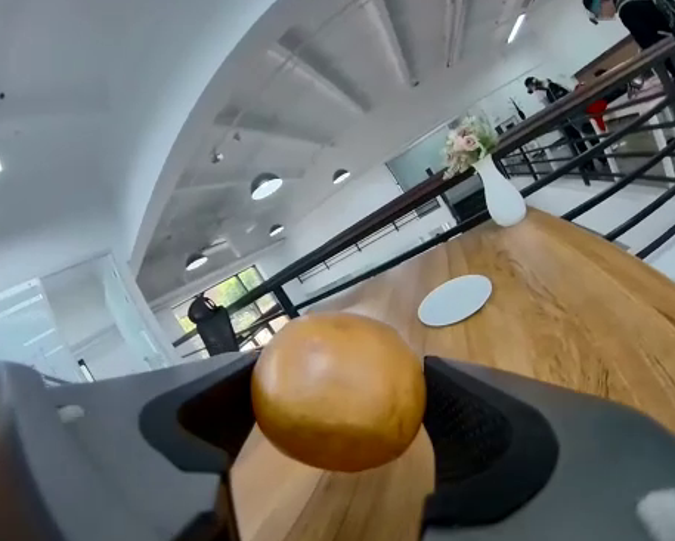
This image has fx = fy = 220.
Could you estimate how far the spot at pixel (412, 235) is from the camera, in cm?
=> The distance between the lens and the spot at pixel (412, 235) is 565.1 centimetres.
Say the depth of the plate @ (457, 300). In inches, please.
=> The camera sees the plate @ (457, 300) at a depth of 15.8 inches.
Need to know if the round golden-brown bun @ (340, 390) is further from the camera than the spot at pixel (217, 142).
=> no
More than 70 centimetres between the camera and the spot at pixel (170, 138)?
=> yes
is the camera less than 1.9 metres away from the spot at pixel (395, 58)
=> no
